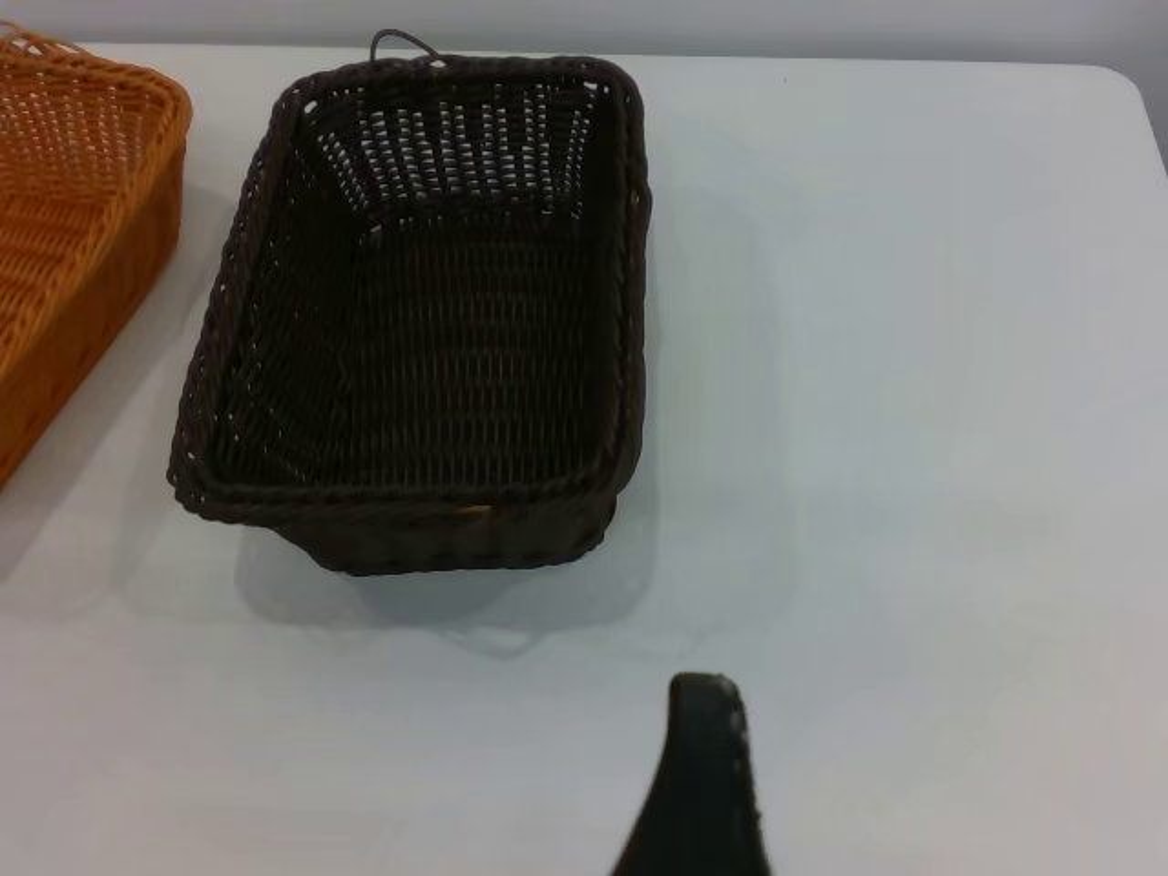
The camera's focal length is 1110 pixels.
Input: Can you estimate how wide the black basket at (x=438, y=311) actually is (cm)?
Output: 19.9 centimeters
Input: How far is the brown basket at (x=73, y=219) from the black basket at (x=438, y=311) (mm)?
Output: 240 millimeters
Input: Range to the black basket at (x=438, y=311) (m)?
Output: 0.612 meters
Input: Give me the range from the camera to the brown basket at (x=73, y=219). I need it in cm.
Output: 67.0 centimeters
